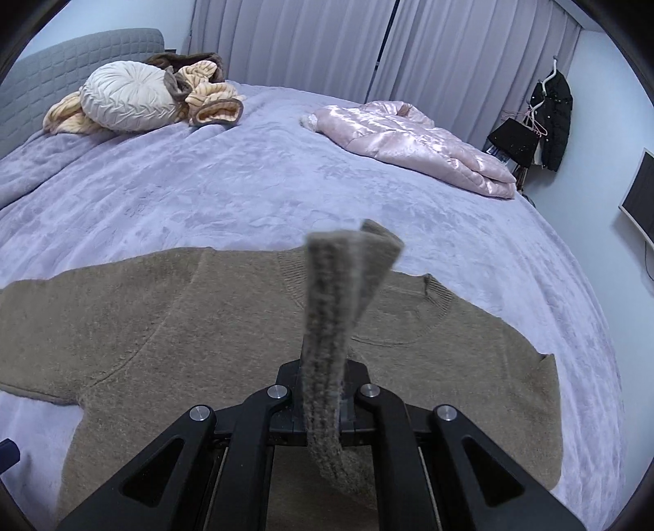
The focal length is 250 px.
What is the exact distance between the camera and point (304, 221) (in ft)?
0.952

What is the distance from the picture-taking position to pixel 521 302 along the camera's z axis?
27.6 centimetres

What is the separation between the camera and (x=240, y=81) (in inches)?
50.68

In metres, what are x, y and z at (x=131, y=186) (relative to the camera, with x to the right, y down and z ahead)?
(-0.270, -0.130, 0.266)

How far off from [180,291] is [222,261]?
0.162ft

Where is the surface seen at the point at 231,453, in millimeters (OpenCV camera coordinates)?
(-22, 44, 49)

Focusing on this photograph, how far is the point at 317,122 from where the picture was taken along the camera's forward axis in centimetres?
59.4

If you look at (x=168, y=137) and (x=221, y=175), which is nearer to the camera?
(x=221, y=175)

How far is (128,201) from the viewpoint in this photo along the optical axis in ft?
0.819

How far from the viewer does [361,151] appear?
51.5 centimetres

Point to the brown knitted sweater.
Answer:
(164, 327)

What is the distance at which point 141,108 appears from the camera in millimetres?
392

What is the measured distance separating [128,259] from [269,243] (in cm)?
15.3

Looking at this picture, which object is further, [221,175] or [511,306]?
[221,175]

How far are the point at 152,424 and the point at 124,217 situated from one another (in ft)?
0.814

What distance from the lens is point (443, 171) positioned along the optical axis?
49.0cm

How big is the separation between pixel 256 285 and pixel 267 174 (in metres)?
0.219

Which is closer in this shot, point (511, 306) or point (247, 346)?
point (247, 346)
